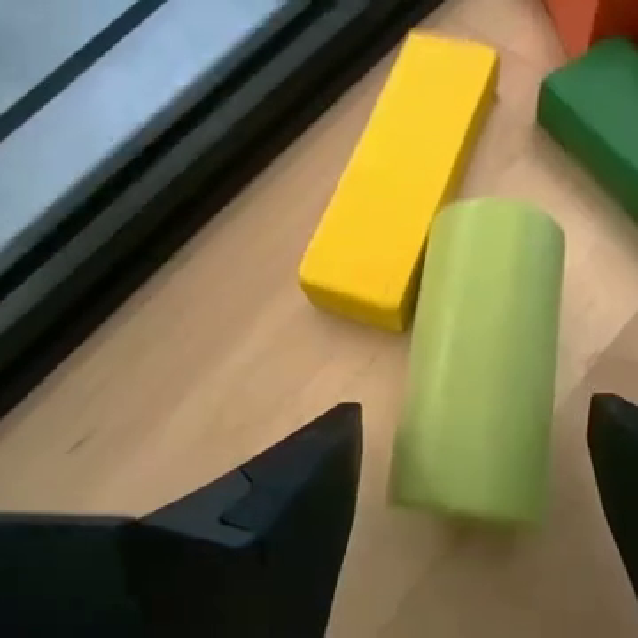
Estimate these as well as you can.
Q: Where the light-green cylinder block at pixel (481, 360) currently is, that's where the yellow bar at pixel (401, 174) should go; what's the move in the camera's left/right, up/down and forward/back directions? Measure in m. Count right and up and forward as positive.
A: [0.015, -0.042, -0.029]
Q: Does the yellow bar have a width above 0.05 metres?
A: no
